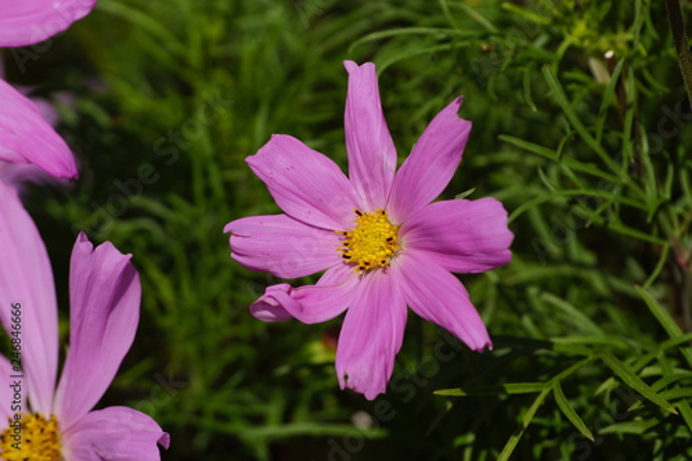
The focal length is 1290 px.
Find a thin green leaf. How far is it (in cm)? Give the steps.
Location: (558, 158)
Edges: (498, 136), (617, 180)
Size in the image = sqrt((617 - 498)**2 + (180 - 136)**2) = 127 px
Actual size ~ 2.9 cm
Depth = focal length * actual size / size in the image = 1290 * 2.9 / 127 = 29.5 cm
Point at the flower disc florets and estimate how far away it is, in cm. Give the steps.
Location: (370, 241)
Edges: (353, 263), (386, 213)
Size in the image = sqrt((386 - 353)**2 + (263 - 213)**2) = 60 px
Actual size ~ 1.3 cm
Depth = focal length * actual size / size in the image = 1290 * 1.3 / 60 = 27.9 cm
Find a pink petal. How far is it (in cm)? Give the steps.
Location: (96, 326)
Edges: (68, 427), (111, 244)
Size in the image = sqrt((111 - 68)**2 + (427 - 244)**2) = 188 px
Actual size ~ 4.0 cm
Depth = focal length * actual size / size in the image = 1290 * 4.0 / 188 = 27.4 cm
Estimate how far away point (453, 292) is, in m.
0.248
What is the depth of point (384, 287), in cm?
26.7
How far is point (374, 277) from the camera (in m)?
0.273
